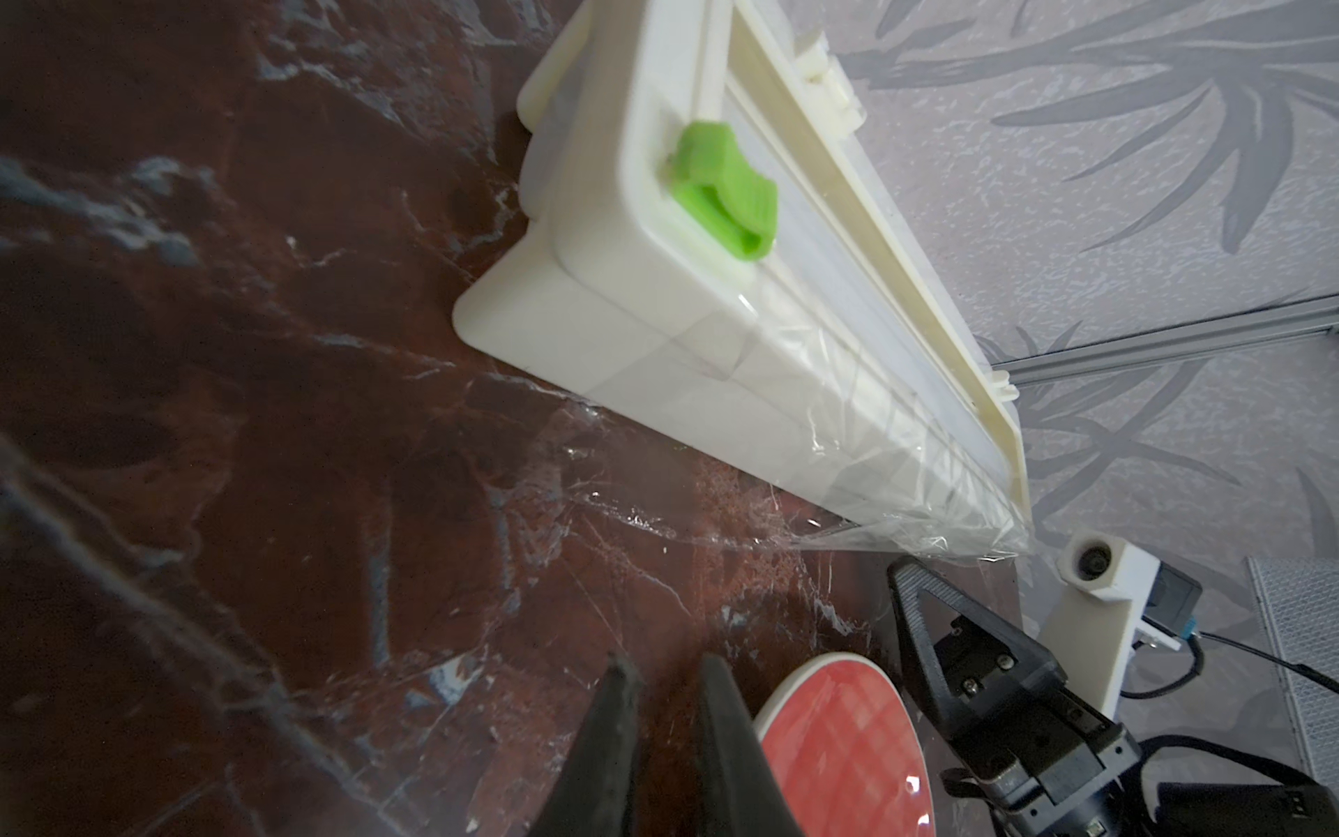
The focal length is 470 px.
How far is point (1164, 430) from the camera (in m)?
0.634
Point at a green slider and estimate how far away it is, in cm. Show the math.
Pixel: (727, 196)
Opposite edges: (680, 139), (774, 236)
Span in pixels = √((774 - 680)² + (236 - 139)²) = 135 px
Physical span ≈ 2.2 cm
Distance = focal length × physical span / span in pixels = 470 × 2.2 / 135 = 7.7 cm
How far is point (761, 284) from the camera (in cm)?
9.1
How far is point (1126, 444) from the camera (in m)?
0.656
